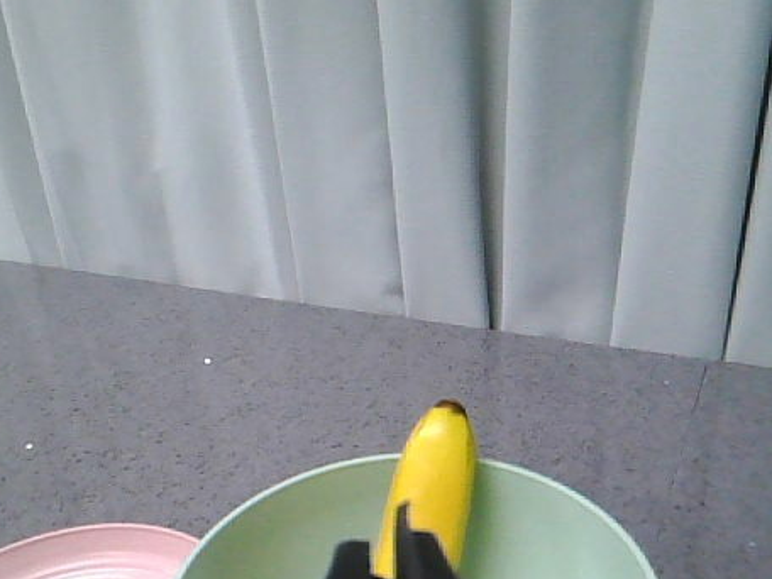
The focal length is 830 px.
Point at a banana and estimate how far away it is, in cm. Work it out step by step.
Position in the image: (437, 464)
Edges: (391, 483), (469, 500)
Size in pixels = √((469 - 391)² + (500 - 483)²) = 80 px
Actual size ≈ 3.7 cm
Distance = focal length · actual size / size in pixels = 830 · 3.7 / 80 = 38.4 cm
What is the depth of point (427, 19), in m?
0.648
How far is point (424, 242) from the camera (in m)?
0.748
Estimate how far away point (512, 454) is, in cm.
59.0
